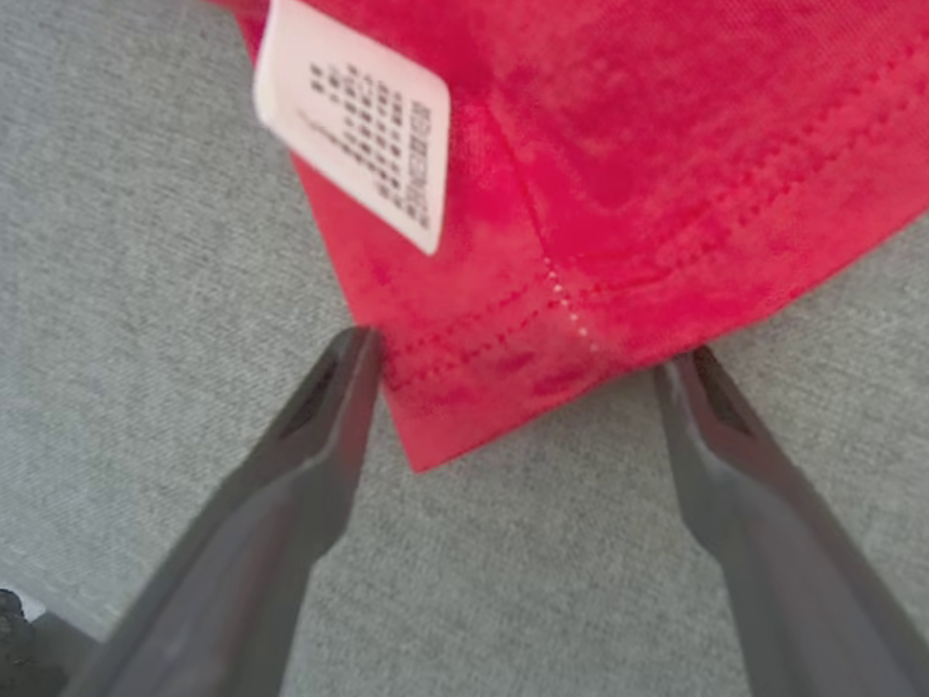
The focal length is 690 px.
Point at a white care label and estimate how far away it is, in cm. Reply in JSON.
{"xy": [354, 118], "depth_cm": 7.8}
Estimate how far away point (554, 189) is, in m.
0.096
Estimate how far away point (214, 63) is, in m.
0.117
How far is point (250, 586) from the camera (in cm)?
6.6
